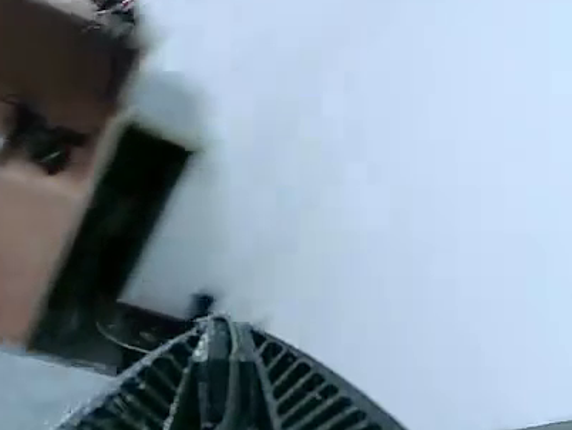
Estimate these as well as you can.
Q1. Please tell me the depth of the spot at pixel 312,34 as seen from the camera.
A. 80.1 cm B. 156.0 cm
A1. B. 156.0 cm

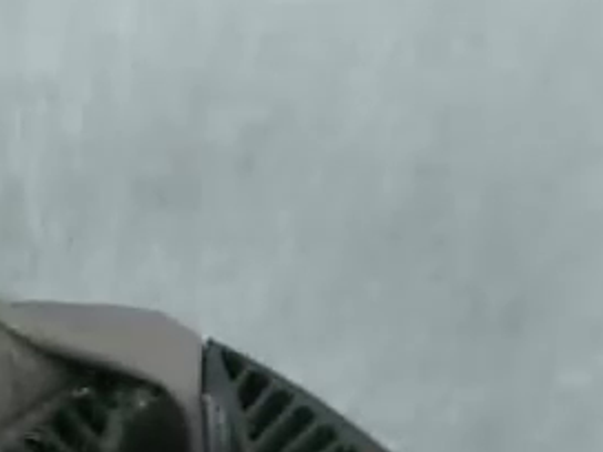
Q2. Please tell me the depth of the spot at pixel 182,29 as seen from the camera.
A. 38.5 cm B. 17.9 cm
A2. A. 38.5 cm

